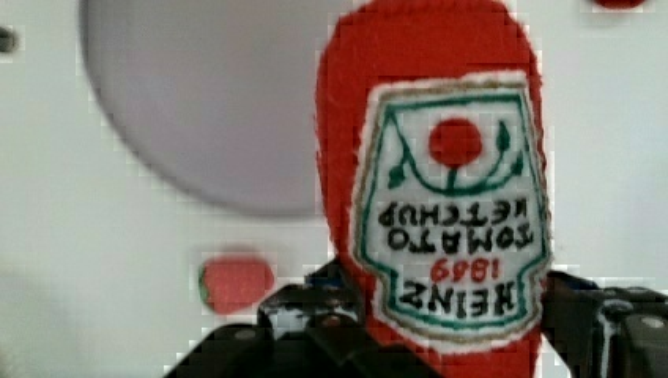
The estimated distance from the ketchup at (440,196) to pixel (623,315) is five centimetres.
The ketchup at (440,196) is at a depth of fourteen centimetres.
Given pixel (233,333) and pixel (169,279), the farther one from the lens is pixel (169,279).
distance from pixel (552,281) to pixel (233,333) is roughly ten centimetres
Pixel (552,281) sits fifteen centimetres from the camera.
